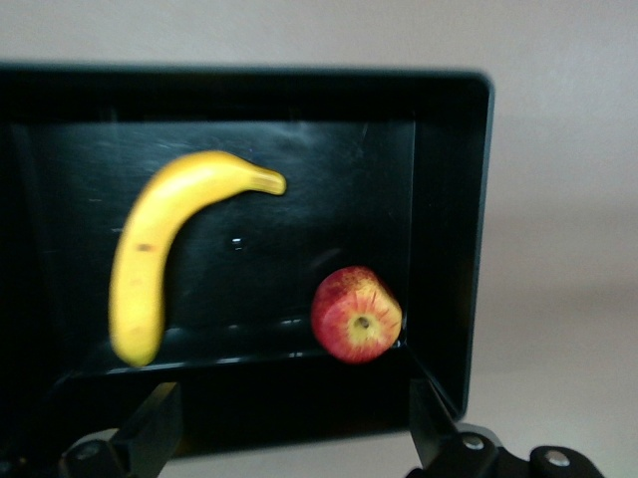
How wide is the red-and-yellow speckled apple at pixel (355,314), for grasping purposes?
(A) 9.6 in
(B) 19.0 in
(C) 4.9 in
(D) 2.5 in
D

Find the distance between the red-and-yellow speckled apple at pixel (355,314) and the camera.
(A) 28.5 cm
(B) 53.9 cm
A

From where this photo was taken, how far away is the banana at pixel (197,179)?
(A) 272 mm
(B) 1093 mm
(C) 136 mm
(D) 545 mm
A

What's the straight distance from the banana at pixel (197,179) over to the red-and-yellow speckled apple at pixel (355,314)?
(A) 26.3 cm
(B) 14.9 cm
B

